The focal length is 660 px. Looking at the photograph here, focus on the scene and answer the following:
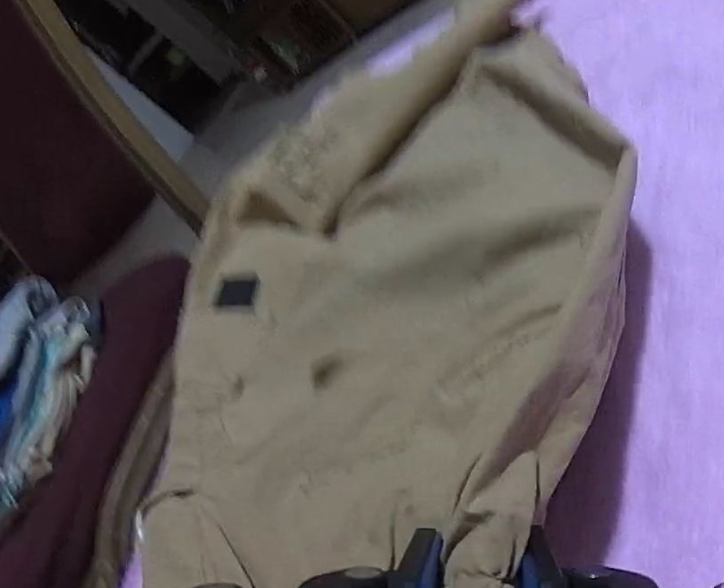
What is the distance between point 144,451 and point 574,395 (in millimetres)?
394

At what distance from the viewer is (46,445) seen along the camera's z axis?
0.484 m

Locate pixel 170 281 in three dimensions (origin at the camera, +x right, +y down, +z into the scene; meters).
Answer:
(-0.173, -0.014, 0.587)

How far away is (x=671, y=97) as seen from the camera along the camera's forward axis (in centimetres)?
29.1

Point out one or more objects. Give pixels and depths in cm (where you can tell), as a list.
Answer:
- khaki trousers [400,322]
- small black label [235,291]: 38.7 cm

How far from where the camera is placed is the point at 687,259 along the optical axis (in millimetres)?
227

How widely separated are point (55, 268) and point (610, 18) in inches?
27.13

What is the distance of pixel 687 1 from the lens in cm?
33.4

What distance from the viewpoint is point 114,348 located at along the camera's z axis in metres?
0.557

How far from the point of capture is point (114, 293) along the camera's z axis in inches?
25.73

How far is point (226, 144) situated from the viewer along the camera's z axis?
3.046 meters

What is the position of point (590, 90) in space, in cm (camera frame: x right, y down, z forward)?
(12.2, -11.6, 34.6)

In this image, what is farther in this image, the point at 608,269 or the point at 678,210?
the point at 678,210

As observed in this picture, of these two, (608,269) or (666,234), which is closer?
(608,269)

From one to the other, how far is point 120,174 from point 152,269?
0.323ft

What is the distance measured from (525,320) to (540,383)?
0.204ft

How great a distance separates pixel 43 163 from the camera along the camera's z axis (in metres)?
0.661

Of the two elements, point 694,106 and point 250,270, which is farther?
point 250,270
